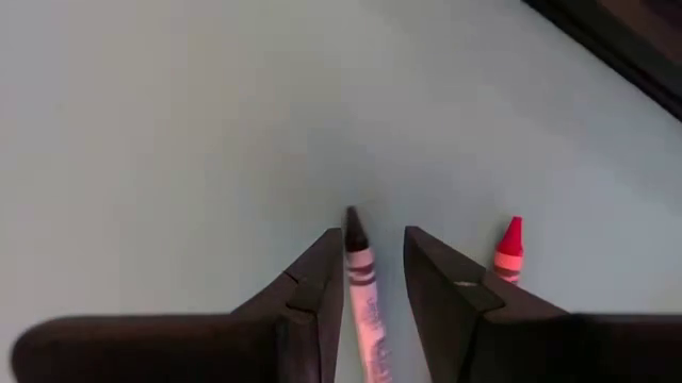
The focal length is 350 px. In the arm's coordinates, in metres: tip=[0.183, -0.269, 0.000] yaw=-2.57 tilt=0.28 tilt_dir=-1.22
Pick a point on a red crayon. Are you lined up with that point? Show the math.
Red crayon: at (509, 252)
Spot straight below the gripper: (372, 246)
Gap right in the picture ≈ 0.045 m
Gap up in the picture ≈ -0.002 m
Picture right, in the arm's axes = (cos(yaw), sin(yaw)) = (cos(-2.57), sin(-2.57)) = (-0.841, -0.541)
Picture up, in the arm's axes = (-sin(yaw), cos(yaw)) = (0.541, -0.841)
Move = gap right × picture right + gap up × picture up = 0.045 × (-0.841, -0.541) + (-0.002) × (0.541, -0.841) = (-0.039, -0.023) m
New position = tip + move = (0.183, -0.269) + (-0.039, -0.023) = (0.144, -0.292) m
Length of the move = √((-0.039)² + (-0.023)²) = 0.045 m
Lined up (within 0.02 m)? 0.045 ≥ 0.02, so no
